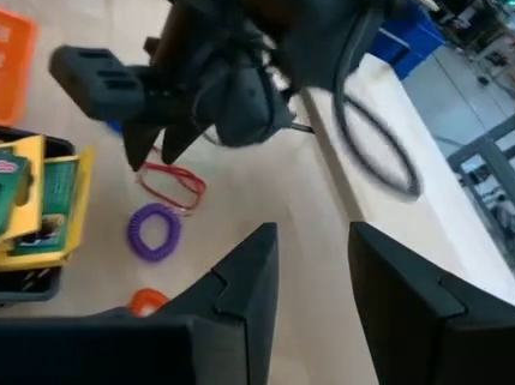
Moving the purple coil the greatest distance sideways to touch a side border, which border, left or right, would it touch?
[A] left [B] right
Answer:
[B] right
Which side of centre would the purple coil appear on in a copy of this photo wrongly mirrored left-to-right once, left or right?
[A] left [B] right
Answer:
[B] right
